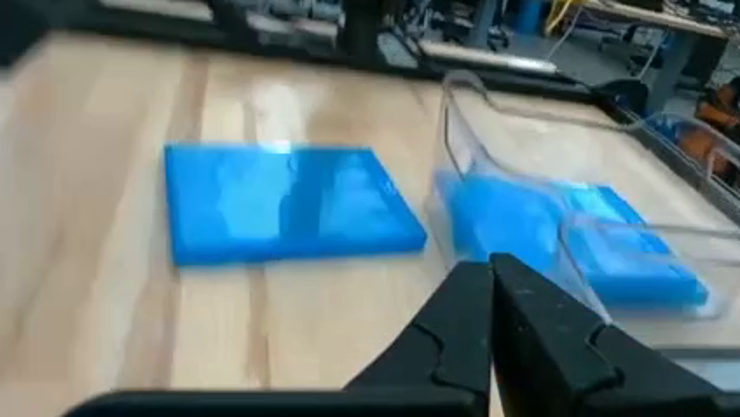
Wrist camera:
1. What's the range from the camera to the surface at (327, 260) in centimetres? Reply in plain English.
In camera coordinates, the surface at (327, 260) has a depth of 39.2 cm.
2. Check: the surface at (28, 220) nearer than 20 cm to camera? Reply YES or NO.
NO
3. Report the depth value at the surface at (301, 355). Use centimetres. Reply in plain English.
The range from the camera to the surface at (301, 355) is 32.0 cm.
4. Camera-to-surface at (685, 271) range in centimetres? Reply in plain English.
From the viewpoint of this photo, the surface at (685, 271) is 42.3 cm away.
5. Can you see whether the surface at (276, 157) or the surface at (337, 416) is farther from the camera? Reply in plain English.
Of the two, the surface at (276, 157) and the surface at (337, 416), the farther is the surface at (276, 157).
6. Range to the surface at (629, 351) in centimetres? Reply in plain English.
The range from the camera to the surface at (629, 351) is 6.5 cm.
